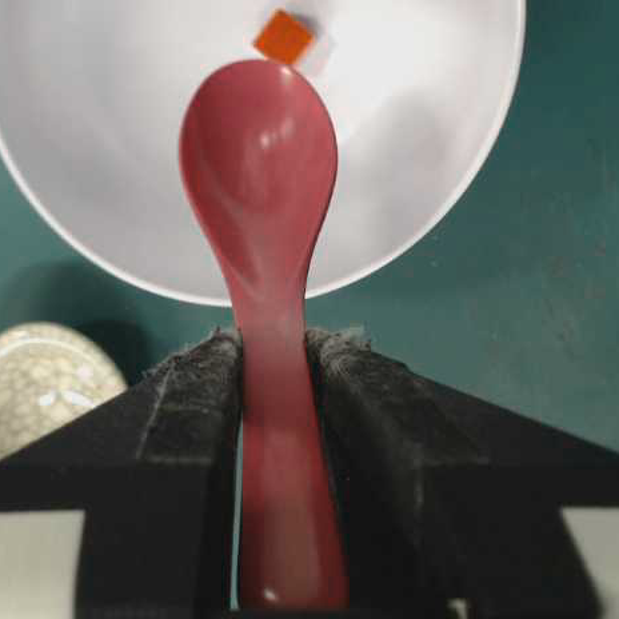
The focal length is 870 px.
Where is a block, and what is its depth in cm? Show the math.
Position in the image: (284, 35)
Edges: (265, 27), (303, 52)
Span in pixels = √((303 - 265)² + (52 - 27)²) = 45 px
Actual span ≈ 1.5 cm
Depth = focal length × actual span / span in pixels = 870 × 1.5 / 45 = 29.0 cm
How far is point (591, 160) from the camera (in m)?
0.30
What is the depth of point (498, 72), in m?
0.24
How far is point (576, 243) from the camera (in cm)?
30.4
